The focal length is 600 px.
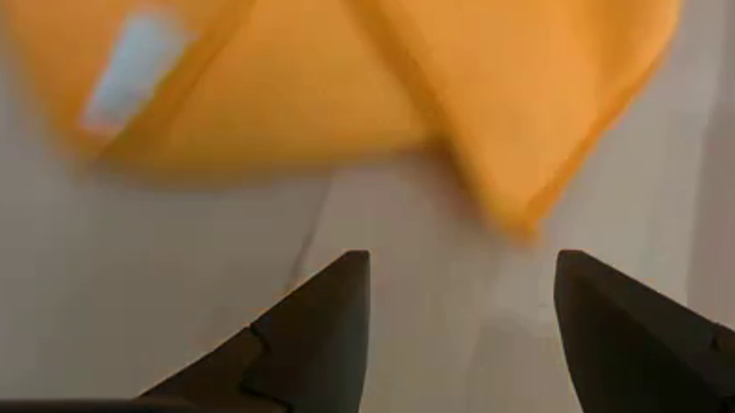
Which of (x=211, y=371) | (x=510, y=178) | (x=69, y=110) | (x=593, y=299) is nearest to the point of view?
(x=211, y=371)

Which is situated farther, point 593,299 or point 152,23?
point 152,23

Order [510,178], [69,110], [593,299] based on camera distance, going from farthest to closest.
1. [510,178]
2. [69,110]
3. [593,299]

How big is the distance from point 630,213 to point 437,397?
0.074 metres

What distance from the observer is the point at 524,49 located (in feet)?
0.459

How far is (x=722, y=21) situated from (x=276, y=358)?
18.8 cm

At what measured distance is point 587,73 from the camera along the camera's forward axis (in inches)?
5.80

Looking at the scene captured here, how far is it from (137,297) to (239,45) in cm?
5.0

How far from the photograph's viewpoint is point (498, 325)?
14.2 cm

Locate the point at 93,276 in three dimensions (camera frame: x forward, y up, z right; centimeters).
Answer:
(11.2, -1.2, -4.8)

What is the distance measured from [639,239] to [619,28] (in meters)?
0.058

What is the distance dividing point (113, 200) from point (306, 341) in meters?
0.059

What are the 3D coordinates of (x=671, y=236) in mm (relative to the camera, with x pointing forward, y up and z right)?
(166, -9, 88)

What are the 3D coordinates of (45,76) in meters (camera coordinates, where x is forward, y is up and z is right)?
(0.106, 0.022, -0.055)

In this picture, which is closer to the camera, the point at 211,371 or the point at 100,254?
the point at 211,371

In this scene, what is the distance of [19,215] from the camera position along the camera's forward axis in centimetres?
10.8

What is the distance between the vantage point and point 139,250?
0.115 metres

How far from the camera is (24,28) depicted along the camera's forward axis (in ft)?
0.345

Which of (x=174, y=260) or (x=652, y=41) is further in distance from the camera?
(x=652, y=41)

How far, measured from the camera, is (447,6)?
13.2cm

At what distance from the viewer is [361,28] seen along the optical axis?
0.126 m

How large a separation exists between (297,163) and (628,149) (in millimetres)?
96

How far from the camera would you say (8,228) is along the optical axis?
0.352ft
